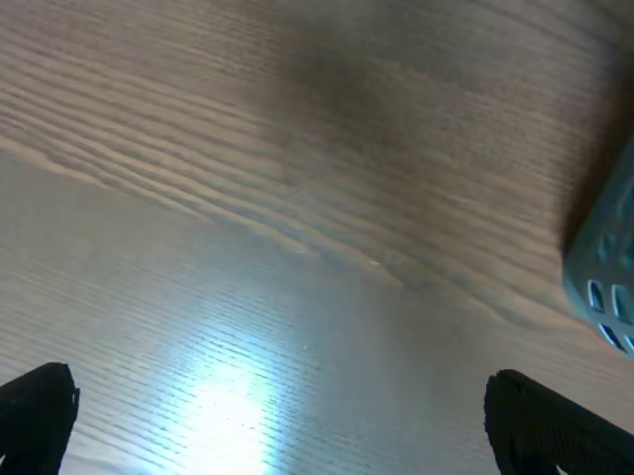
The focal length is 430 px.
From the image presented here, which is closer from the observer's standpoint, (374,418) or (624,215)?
(624,215)

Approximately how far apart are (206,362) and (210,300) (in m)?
0.043

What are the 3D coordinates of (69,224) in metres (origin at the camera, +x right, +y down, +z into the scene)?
(-0.173, -0.009, 0.285)

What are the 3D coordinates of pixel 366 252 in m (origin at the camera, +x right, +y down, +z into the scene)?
(0.033, 0.010, 0.297)

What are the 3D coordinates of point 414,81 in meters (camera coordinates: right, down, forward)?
(0.065, -0.106, 0.297)

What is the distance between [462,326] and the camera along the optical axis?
0.302 meters

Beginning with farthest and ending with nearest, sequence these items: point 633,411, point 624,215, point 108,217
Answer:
point 633,411
point 108,217
point 624,215

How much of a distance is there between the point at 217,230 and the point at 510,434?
23.4cm

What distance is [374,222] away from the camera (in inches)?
11.69

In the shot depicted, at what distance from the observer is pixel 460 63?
0.298 meters

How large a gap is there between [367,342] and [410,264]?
0.061m

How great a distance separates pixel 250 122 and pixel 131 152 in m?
0.085

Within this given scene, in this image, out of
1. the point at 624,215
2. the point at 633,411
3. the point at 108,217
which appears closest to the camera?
the point at 624,215

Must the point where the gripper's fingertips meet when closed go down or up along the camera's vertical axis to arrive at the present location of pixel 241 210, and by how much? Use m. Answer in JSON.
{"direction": "up", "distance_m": 0.052}

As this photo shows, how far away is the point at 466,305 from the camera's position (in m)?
0.302

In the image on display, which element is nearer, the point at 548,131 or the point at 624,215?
the point at 624,215

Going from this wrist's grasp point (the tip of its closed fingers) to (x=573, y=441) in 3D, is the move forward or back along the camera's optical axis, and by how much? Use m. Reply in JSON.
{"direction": "back", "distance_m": 0.025}

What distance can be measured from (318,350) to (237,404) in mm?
68

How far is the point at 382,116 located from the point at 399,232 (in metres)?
0.080

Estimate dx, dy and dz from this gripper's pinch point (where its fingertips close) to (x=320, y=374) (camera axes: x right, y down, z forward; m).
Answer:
(0.011, 0.060, 0.202)

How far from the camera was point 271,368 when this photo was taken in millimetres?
295

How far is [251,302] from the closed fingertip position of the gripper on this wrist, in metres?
0.202

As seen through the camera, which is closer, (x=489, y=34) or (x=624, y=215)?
(x=624, y=215)

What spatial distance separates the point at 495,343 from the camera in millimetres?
304

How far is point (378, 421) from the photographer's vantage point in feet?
0.984

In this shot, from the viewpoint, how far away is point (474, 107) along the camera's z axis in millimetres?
299

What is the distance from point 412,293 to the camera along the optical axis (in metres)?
0.300
